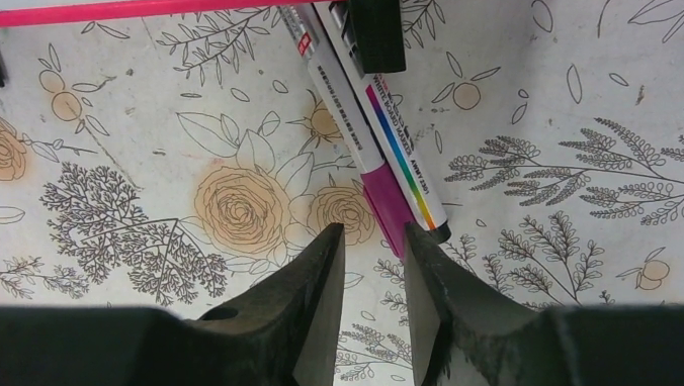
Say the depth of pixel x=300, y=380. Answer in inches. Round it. Depth: 3 inches.
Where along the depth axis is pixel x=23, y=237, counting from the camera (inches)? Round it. About 8 inches.
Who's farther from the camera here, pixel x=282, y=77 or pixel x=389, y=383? My answer is pixel x=389, y=383.
